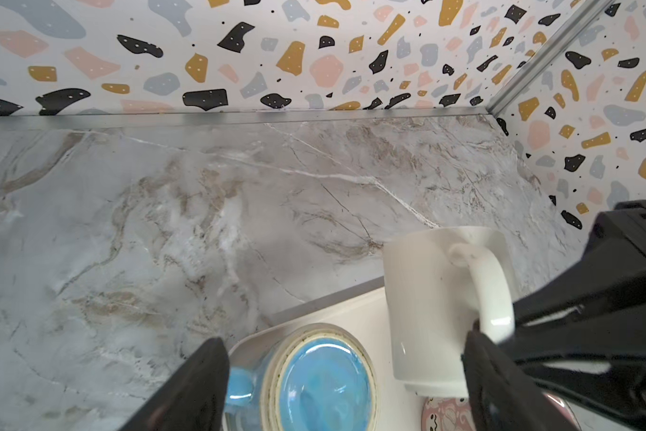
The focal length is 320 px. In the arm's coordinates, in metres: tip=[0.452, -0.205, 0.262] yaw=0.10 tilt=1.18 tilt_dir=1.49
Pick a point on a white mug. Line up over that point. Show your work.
White mug: pixel (431, 303)
Where the gripper would land: (260, 399)
Offset right in the picture ≈ 0.071 m
Offset up in the picture ≈ 0.036 m
Picture right, in the arm's axes = (cos(yaw), sin(yaw)) = (cos(0.10), sin(0.10)) = (0.995, 0.100)
Picture up, in the arm's axes = (-sin(yaw), cos(yaw)) = (-0.100, 0.995)
Move = offset right × picture right + offset up × picture up = 0.071 × (0.995, 0.100) + 0.036 × (-0.100, 0.995) = (0.067, 0.043) m
New position = tip + move = (0.452, -0.205) + (0.067, 0.043) = (0.519, -0.162) m
Length of the move = √(0.067² + 0.043²) = 0.080 m
Lined up before the move (within 0.02 m)? 0.080 ≥ 0.02, so no
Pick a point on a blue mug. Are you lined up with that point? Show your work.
Blue mug: pixel (321, 386)
Where the gripper would land: (260, 399)
Offset right in the picture ≈ 0.039 m
Offset up in the picture ≈ 0.007 m
Picture right, in the arm's axes = (cos(yaw), sin(yaw)) = (cos(0.10), sin(0.10)) = (0.995, 0.100)
Picture up, in the arm's axes = (-sin(yaw), cos(yaw)) = (-0.100, 0.995)
Move = offset right × picture right + offset up × picture up = 0.039 × (0.995, 0.100) + 0.007 × (-0.100, 0.995) = (0.038, 0.011) m
New position = tip + move = (0.452, -0.205) + (0.038, 0.011) = (0.490, -0.194) m
Length of the move = √(0.038² + 0.011²) = 0.040 m
Lined up (within 0.02 m)? 0.040 ≥ 0.02, so no
